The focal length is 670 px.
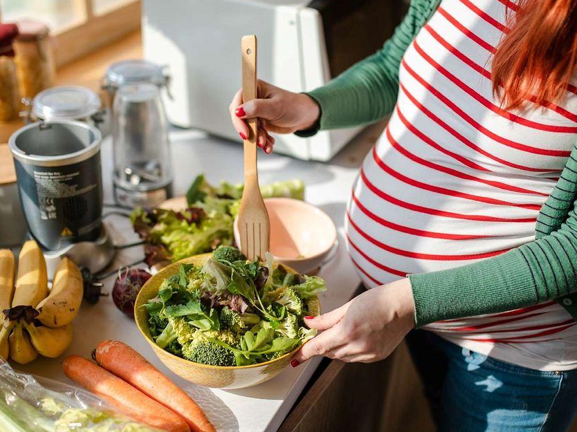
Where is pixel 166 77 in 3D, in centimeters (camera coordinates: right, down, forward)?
(-25, -28, 136)

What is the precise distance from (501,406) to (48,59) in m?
1.20

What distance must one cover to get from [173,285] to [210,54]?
666mm

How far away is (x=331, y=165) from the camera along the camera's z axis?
147cm

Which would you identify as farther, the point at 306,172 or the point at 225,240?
the point at 306,172

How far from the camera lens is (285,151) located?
145 centimetres

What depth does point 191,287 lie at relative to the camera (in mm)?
894

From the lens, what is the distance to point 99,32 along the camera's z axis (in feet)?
6.16

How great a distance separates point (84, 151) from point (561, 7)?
68 cm

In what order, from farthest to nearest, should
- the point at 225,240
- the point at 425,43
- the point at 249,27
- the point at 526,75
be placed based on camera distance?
1. the point at 249,27
2. the point at 225,240
3. the point at 425,43
4. the point at 526,75

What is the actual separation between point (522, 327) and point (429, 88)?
350mm

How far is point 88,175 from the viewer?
103cm

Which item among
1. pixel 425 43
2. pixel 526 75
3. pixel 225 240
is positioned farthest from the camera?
pixel 225 240

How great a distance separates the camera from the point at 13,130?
1.41 metres

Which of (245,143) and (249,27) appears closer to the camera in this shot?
(245,143)

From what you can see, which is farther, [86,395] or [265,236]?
[265,236]

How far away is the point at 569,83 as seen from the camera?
0.78 meters

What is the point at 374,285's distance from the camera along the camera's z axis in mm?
1001

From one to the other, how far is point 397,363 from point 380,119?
0.58 m

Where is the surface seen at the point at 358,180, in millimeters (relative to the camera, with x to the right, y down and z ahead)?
(110, -55, 1040)

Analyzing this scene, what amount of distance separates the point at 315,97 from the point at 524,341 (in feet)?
1.56

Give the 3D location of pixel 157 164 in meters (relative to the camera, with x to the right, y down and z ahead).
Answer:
(-0.27, -0.11, 1.35)

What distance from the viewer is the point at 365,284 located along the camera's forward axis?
1.04m
